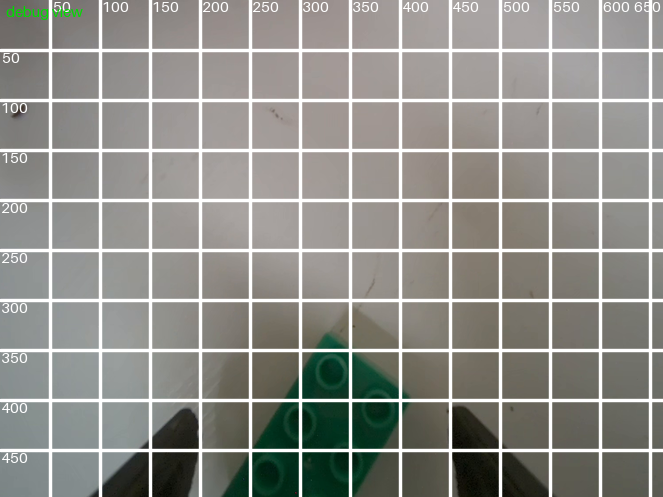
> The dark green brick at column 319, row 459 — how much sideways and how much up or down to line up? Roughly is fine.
Right by 1 mm and down by 0 mm
